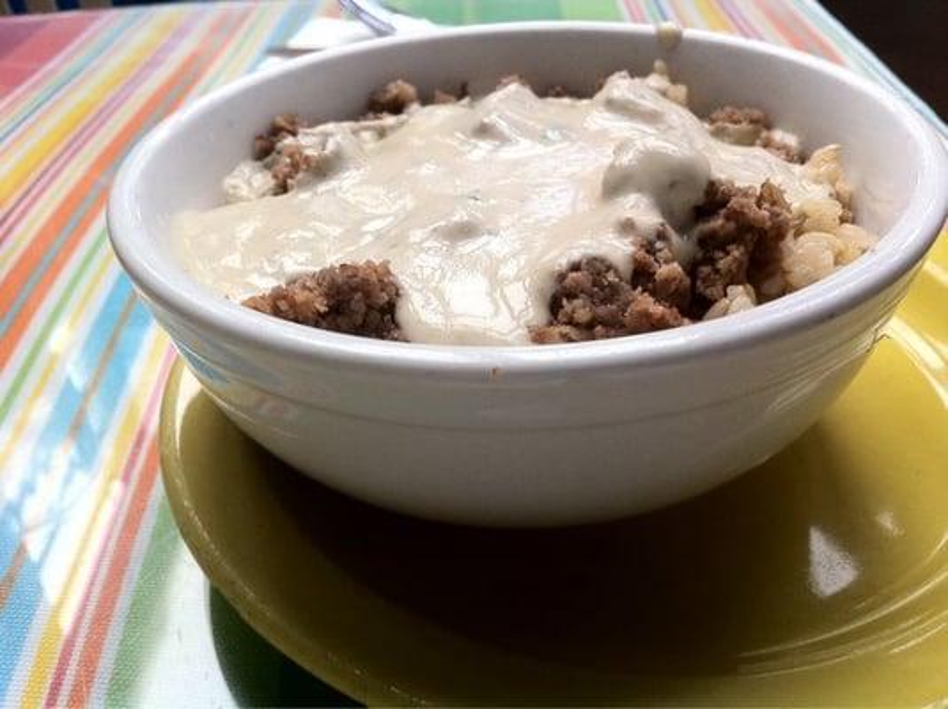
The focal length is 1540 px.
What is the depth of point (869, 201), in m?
0.266
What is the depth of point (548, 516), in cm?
22.4
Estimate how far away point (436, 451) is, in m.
0.212
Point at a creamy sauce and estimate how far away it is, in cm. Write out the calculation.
Location: (477, 201)
Opposite edges: (174, 249), (796, 169)
Apparent size = √((796 - 174)² + (249 - 169)²) = 627 px
True size ≈ 10.7 cm
Depth = focal length · true size / apparent size = 1540 · 10.7 / 627 = 26.3 cm
